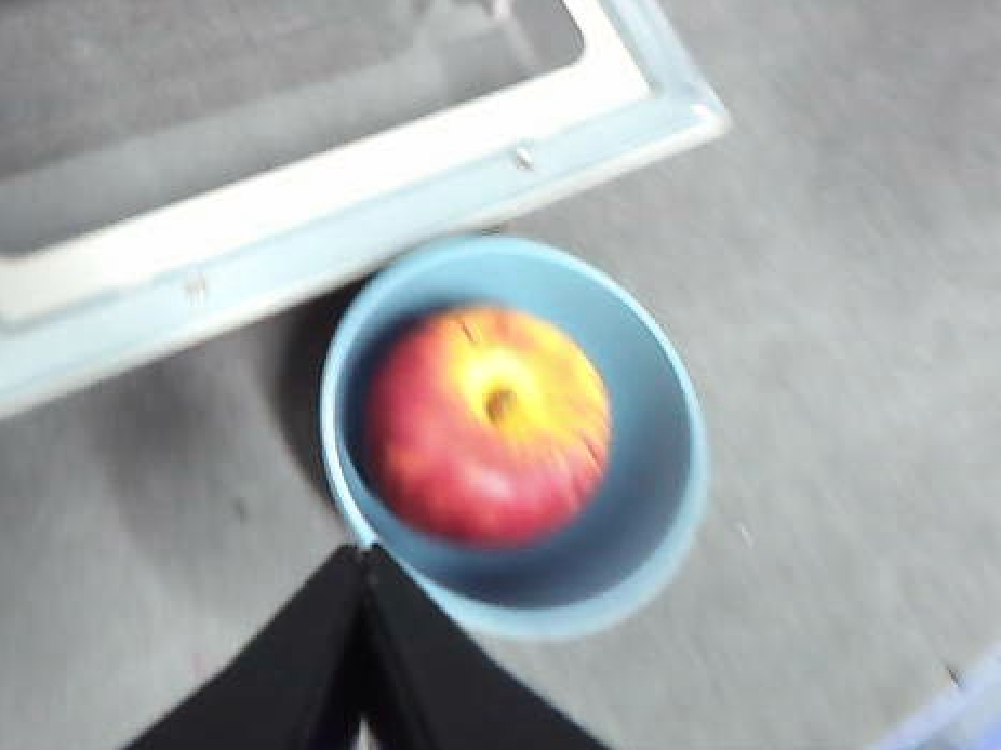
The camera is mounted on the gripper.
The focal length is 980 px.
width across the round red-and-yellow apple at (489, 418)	7.1 cm.
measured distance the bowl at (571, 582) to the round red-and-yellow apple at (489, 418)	5.8 cm.
